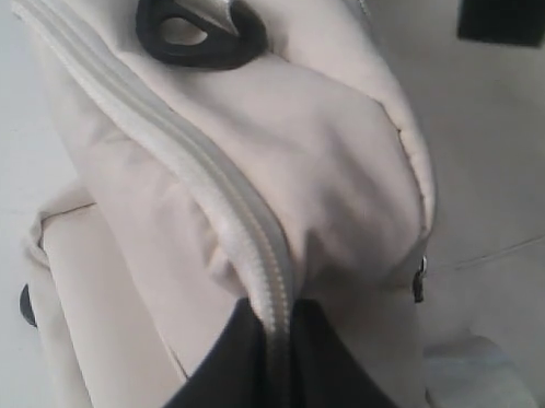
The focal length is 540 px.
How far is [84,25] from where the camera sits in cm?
15.5

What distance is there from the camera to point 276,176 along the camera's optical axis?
0.399 feet

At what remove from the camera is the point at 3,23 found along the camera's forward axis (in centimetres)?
38.1

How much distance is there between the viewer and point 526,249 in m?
0.251

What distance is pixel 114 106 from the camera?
137mm

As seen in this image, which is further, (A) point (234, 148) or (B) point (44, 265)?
(B) point (44, 265)

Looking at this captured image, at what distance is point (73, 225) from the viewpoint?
25.2 cm

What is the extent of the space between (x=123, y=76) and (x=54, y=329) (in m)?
0.150

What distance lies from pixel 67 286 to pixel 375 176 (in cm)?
16.1

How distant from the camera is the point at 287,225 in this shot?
11.4 centimetres

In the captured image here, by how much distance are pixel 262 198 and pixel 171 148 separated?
0.025m

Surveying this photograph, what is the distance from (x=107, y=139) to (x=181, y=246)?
0.132ft

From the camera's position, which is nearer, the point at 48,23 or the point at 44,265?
the point at 48,23

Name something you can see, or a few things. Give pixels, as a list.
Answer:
- black D-ring (196, 33)

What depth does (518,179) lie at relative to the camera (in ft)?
0.879

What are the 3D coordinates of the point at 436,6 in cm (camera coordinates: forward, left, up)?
(29.7, -9.0, 10.9)

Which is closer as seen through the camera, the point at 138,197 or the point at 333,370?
the point at 333,370

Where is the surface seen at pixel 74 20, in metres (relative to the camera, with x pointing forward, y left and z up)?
(0.156, 0.057, 0.053)
